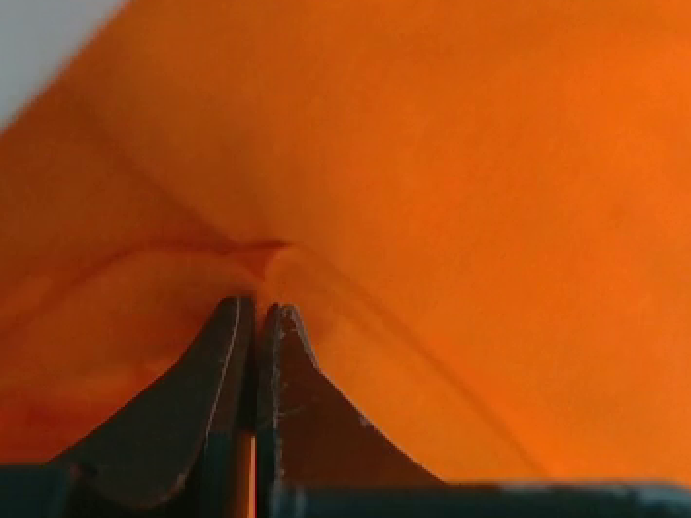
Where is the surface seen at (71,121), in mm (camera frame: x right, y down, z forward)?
(-52, -26, 140)

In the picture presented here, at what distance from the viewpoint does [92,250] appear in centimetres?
15.0

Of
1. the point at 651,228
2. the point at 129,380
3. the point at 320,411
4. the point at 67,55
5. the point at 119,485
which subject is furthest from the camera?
the point at 651,228

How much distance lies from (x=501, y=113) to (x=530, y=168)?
15mm

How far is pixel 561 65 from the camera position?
0.530ft

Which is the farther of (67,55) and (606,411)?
(606,411)

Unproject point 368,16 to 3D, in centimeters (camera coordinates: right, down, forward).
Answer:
(0.5, -4.8, 14.6)

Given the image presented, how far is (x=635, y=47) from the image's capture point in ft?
0.540

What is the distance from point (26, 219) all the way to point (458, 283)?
0.094 metres

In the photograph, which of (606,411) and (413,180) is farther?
(606,411)

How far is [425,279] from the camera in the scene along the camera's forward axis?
17.3cm

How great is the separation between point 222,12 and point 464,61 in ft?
0.166

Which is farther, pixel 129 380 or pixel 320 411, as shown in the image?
pixel 129 380

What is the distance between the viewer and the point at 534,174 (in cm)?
17.0

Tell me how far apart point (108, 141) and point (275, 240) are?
4.0 centimetres

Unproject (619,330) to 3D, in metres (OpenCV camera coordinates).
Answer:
(0.068, 0.017, 0.195)

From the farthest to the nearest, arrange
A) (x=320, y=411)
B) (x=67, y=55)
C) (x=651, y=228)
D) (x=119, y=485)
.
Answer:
(x=651, y=228)
(x=67, y=55)
(x=320, y=411)
(x=119, y=485)

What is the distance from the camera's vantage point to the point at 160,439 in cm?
8.4

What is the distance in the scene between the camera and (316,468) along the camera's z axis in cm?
7.6

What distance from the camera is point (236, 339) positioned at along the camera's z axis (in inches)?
4.82

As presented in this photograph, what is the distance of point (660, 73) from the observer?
0.169 meters

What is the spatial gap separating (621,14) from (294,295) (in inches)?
3.60

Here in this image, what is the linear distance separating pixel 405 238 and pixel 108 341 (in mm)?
67
